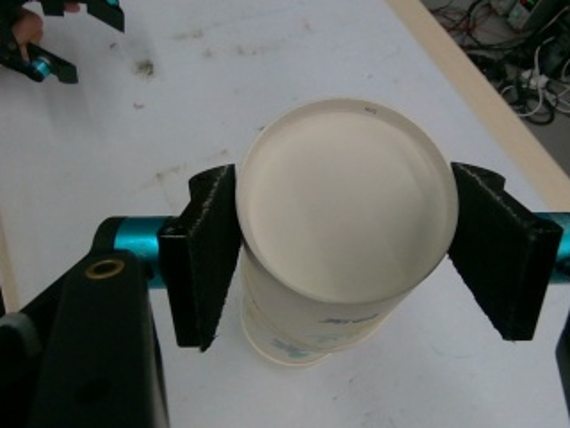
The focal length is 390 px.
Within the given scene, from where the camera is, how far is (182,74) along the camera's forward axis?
450mm

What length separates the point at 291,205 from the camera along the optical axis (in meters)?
0.100

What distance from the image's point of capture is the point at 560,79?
136.6cm

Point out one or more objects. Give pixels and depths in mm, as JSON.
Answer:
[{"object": "top cup", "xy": [344, 204], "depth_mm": 100}]

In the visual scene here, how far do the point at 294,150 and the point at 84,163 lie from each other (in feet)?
1.154

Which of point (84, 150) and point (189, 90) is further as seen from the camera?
point (189, 90)

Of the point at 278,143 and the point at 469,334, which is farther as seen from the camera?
the point at 469,334

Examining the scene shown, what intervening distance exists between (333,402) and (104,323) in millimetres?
293

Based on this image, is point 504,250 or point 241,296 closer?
point 504,250

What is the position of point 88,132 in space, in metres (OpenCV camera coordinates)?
(-0.201, -0.083, 0.409)

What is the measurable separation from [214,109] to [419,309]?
0.296 meters

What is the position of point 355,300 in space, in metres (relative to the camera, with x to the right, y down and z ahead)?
(0.017, 0.020, 0.090)

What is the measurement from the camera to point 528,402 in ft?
1.038

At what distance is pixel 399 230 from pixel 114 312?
0.218ft

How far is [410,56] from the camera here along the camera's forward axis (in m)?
0.486

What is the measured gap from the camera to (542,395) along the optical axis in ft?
1.048

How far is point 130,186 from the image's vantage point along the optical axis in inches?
15.19

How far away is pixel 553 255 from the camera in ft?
0.233
